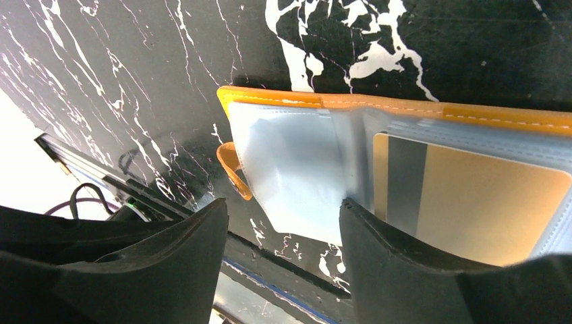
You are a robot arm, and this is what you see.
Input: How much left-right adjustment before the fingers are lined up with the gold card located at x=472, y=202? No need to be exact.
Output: 6 centimetres right
